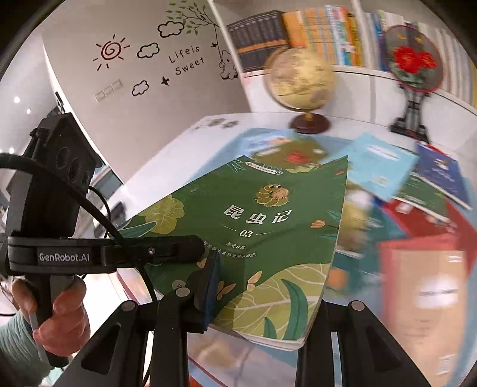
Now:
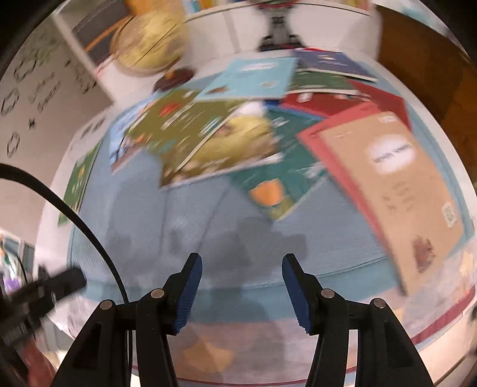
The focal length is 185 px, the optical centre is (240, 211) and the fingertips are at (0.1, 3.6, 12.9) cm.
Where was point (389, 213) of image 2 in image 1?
[403, 339]
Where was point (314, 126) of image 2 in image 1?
[397, 241]
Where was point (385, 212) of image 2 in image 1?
[401, 337]
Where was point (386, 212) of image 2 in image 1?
[401, 337]
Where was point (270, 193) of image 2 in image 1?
[337, 279]
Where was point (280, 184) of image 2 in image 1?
[348, 277]
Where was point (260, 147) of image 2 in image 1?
[350, 240]
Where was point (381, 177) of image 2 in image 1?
[414, 308]
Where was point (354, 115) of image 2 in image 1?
[431, 244]
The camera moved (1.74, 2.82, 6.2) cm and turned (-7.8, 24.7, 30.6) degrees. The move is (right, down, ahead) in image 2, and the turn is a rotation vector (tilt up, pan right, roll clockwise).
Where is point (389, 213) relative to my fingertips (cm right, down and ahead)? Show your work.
Same point in image 1: (403, 339)
Lens distortion: too large to triangulate
Depth by eye: about 15.4 cm
Right of the camera: about 16.4 cm
Down from the camera: about 0.2 cm
From the fingertips = (right, down, depth) - fingertips = (16.4, 0.2, 15.4) - (0.1, 3.6, 12.9) = (16.3, -3.4, 2.5) cm
Between the fingers? no
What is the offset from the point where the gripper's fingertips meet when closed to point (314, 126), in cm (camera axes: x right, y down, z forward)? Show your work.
Same point in image 1: (397, 241)
Lens distortion: large, but it has little effect on this depth
Corrected for the turn = (397, 241) rotated by (7.8, -24.7, -30.6) degrees = (285, 164)
Shift in y = 164 - 126 = 38 px
Pixels from centre = 164 - 211 = -47 px
Depth = (focal length * move down - pixels from centre * move ahead) / shift = (185 * 2.82 - (-47) * 6.2) / 38 = (521.7 - (-291.4)) / 38 = 813.1 / 38 = 21.4 cm
Right of the camera: about 9.9 cm
Down from the camera: about -11.3 cm
From the fingertips = (right, down, depth) - fingertips = (9.9, -11.3, 21.4) - (0.1, 3.6, 12.9) = (9.8, -14.9, 8.5) cm
Between the fingers? no
